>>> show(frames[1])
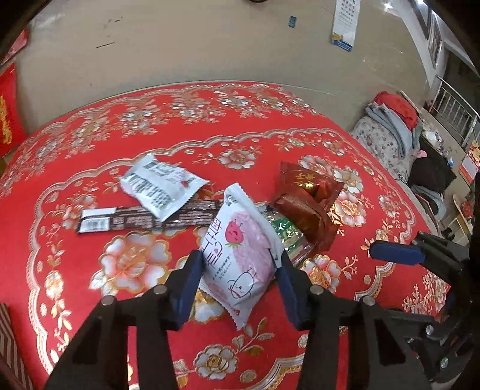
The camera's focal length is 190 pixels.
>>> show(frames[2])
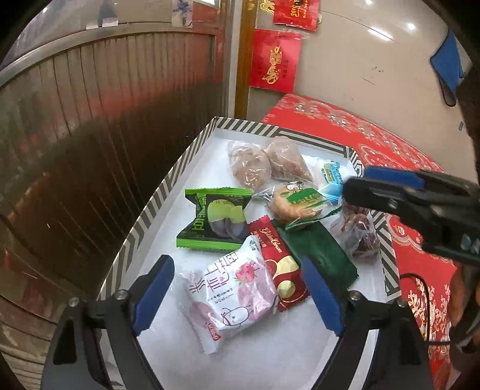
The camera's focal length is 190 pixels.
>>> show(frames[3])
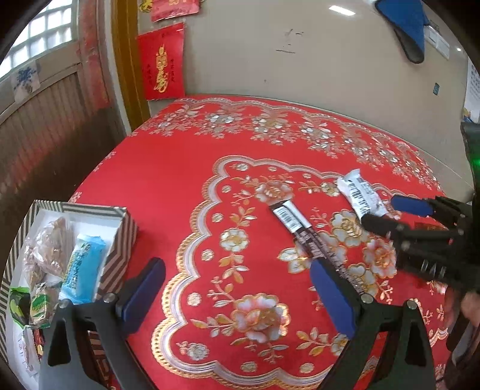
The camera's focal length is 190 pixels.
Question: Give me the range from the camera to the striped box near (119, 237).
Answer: about 5.6 in

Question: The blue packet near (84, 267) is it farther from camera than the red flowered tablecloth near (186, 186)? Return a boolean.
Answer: false

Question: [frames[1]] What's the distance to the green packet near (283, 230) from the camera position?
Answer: about 5.6 in

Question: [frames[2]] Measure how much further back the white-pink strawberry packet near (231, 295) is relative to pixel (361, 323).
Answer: about 2.4 in

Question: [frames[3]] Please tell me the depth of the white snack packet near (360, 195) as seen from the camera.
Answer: about 8.1 in

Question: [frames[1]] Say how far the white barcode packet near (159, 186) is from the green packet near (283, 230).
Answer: about 4.5 in

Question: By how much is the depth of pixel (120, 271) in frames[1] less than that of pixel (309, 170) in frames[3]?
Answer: 5.5 in

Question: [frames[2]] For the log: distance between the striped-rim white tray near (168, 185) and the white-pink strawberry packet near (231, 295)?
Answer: about 4.4 in

